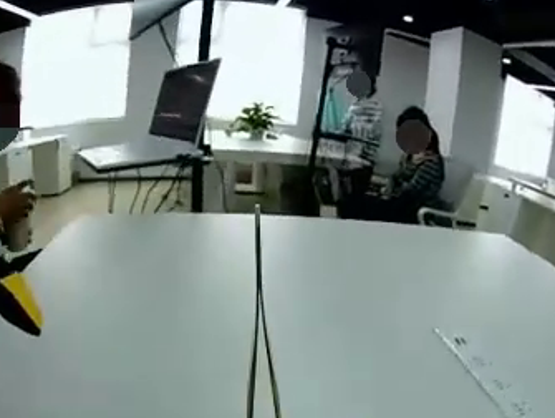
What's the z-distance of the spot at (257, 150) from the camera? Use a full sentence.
The z-distance from the camera to the spot at (257, 150) is 2.30 m.
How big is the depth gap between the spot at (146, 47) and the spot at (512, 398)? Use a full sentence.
Compared with the spot at (512, 398), the spot at (146, 47) is farther from the lens by 3.69 m.
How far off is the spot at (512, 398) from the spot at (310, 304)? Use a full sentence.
Measured in 3D, the distance from the spot at (310, 304) to the spot at (512, 398) is 0.27 m.
